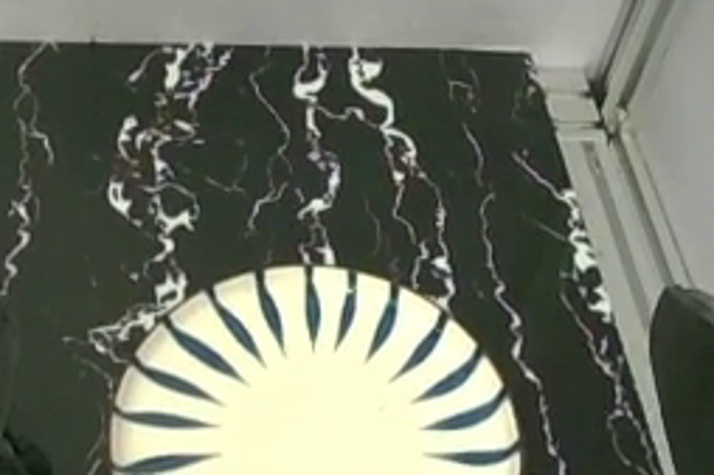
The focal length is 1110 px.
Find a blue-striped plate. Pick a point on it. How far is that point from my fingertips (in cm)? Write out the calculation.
Where the fingertips would meet: pixel (332, 304), depth ≈ 14.9 cm
Blue-striped plate: pixel (313, 431), depth ≈ 54.9 cm
Ahead = object depth − fingertip depth = 54.9 − 14.9 = 40.0 cm
Right of the fingertips ≈ -1.4 cm
Down from the fingertips ≈ 11.5 cm
Distance = √(ahead² + right² + down²) = √(40.0² + (-1.4)² + 11.5²) = 41.6 cm
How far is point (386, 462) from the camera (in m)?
0.542
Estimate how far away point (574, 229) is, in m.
0.671
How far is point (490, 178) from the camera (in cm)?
69.1
